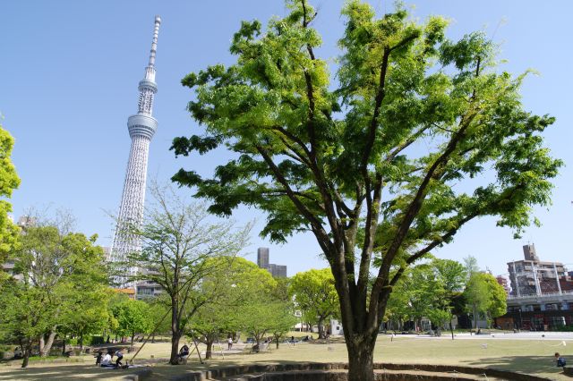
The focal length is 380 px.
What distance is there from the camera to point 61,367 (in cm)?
1655

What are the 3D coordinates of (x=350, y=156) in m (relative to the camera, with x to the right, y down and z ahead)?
(1.87, -0.98, 11.11)

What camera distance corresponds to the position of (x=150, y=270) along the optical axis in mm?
18891

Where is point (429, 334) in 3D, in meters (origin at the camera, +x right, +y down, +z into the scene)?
(20.64, 20.77, 55.06)

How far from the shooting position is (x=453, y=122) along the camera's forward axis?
35.0ft

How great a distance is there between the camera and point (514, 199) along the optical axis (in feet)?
37.5

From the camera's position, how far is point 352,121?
437 inches

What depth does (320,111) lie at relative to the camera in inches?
461

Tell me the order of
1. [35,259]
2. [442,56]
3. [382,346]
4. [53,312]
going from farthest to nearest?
1. [382,346]
2. [35,259]
3. [53,312]
4. [442,56]

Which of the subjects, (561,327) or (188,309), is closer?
(188,309)

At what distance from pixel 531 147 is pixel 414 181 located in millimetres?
3473

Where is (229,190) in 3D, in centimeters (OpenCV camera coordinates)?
(-201, 2, 1346)

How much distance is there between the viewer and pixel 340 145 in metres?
12.4

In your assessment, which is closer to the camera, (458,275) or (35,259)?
(35,259)

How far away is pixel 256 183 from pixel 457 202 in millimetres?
7159

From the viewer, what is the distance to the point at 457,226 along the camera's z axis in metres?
12.6

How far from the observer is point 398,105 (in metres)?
9.88

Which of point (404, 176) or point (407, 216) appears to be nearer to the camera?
point (407, 216)

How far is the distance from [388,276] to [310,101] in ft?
19.6

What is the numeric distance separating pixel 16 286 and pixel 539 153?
26.4 meters

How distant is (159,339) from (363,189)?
59.3 meters

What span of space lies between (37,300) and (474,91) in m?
22.7

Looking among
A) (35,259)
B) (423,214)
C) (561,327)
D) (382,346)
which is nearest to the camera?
(423,214)
